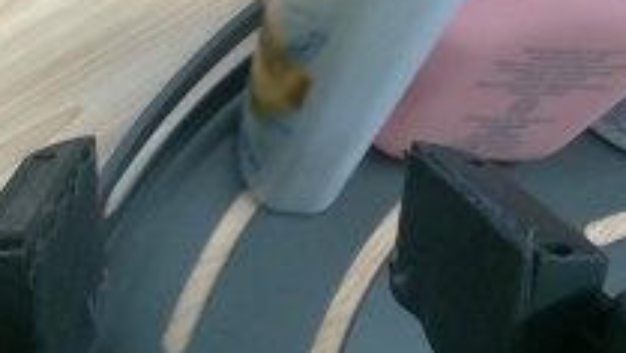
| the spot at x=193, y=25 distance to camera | 22.9 centimetres |
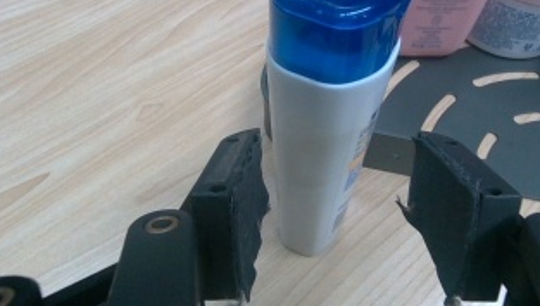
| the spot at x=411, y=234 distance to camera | 21.8 centimetres |
